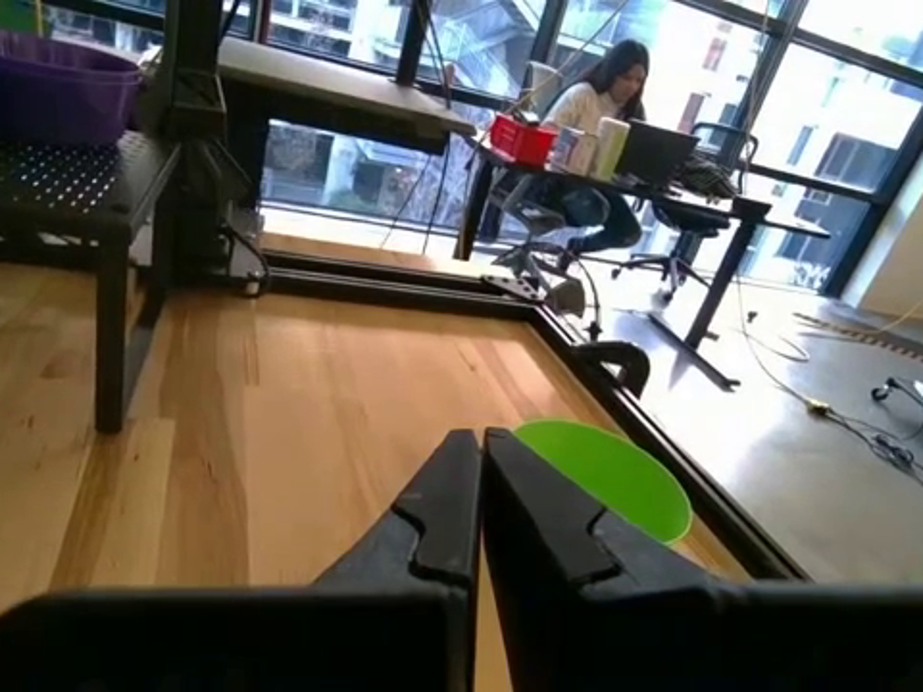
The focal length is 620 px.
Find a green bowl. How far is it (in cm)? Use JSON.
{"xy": [595, 458], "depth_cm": 43.2}
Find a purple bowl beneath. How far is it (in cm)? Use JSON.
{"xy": [35, 106], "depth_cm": 38.5}
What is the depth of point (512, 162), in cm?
228.9
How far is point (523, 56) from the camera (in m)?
3.41
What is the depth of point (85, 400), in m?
0.40
